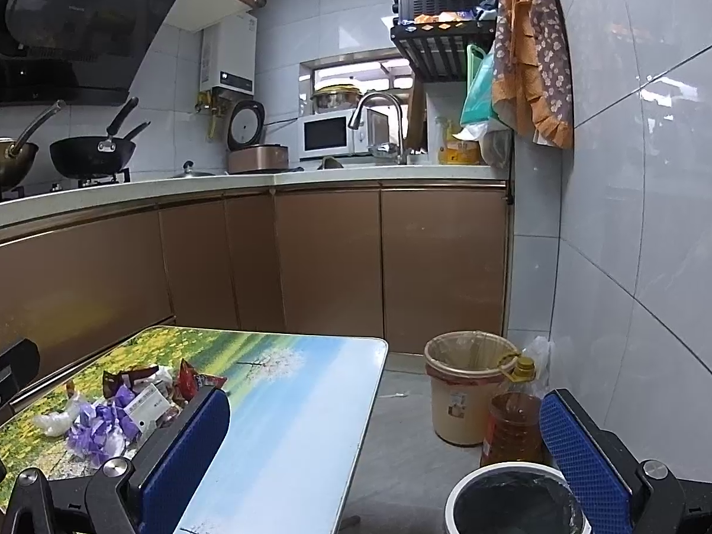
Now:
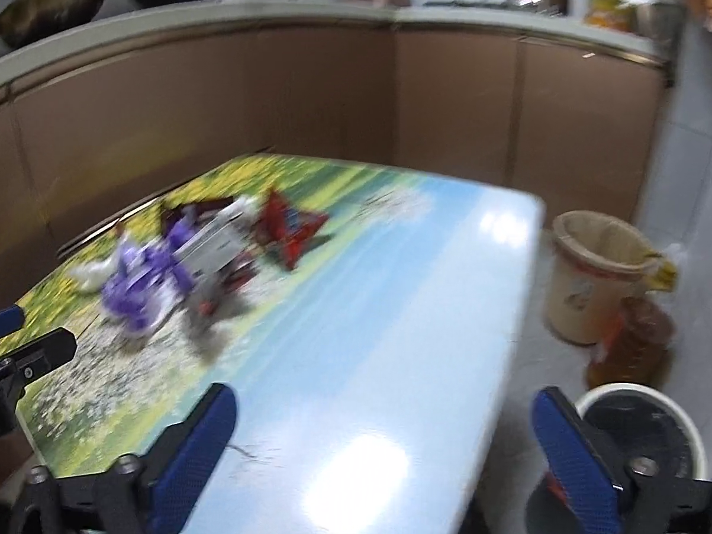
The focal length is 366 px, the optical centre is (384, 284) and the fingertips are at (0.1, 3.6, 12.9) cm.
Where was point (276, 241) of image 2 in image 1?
[189, 400]
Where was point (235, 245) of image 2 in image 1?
[165, 403]
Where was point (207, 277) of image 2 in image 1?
[148, 426]
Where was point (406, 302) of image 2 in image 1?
[284, 434]
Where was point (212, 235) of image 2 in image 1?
[149, 396]
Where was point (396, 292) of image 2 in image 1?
[277, 428]
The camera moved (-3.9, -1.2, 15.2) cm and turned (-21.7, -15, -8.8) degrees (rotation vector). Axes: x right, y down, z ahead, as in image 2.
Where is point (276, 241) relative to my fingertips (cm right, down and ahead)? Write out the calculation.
Match in image 1: (189, 400)
Lens distortion: too large to triangulate
Depth by eye ≈ 35.1 cm
Right of the camera ≈ -10.8 cm
Down from the camera ≈ -4.3 cm
Offset = (right, down, depth) − fingertips = (-10.8, -4.3, 35.1) − (0.1, 3.6, 12.9) = (-10.9, -7.9, 22.2) cm
Between the fingers? no
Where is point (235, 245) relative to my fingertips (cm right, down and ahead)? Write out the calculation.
Match in image 1: (165, 403)
Lens distortion: too large to triangulate
Depth by eye ≈ 28.6 cm
Right of the camera ≈ -12.5 cm
Down from the camera ≈ -3.2 cm
Offset = (right, down, depth) − fingertips = (-12.5, -3.2, 28.6) − (0.1, 3.6, 12.9) = (-12.6, -6.8, 15.7) cm
Between the fingers? no
